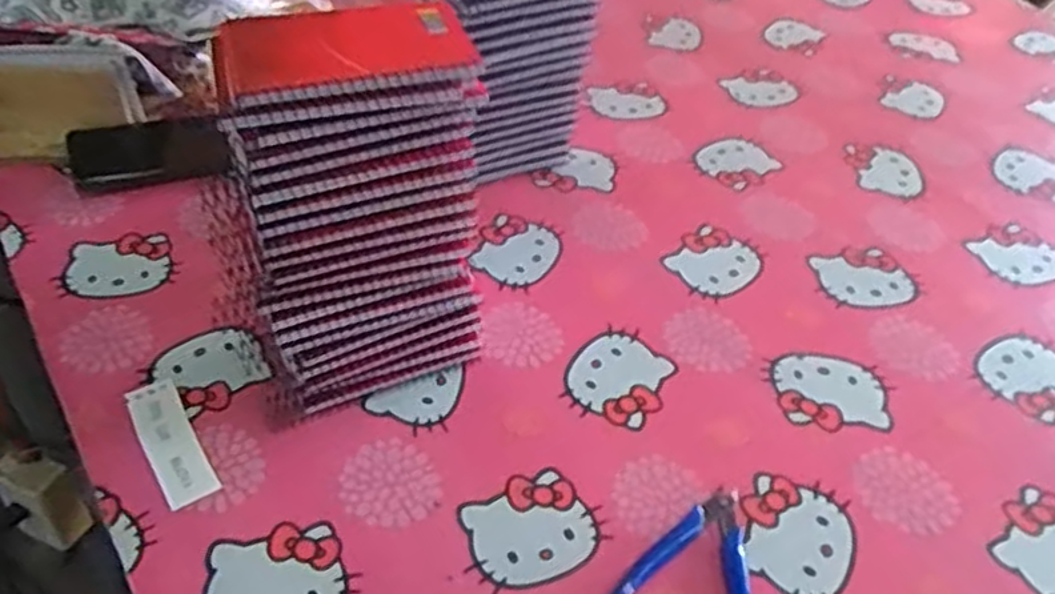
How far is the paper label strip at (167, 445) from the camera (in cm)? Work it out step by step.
Edge pixels: (143, 386), (198, 501)
True size across the line of sight ≈ 8.4 cm
Size in the image = √((198 − 143)² + (501 − 386)²) = 127 px
Focal length ≈ 880 px
Depth = focal length × true size / size in the image = 880 × 8.4 / 127 = 58.2 cm
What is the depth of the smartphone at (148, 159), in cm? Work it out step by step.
Edge pixels: (66, 165), (229, 145)
True size across the line of sight ≈ 14.7 cm
Size in the image = √((229 − 66)² + (165 − 145)²) = 164 px
Depth = focal length × true size / size in the image = 880 × 14.7 / 164 = 78.9 cm
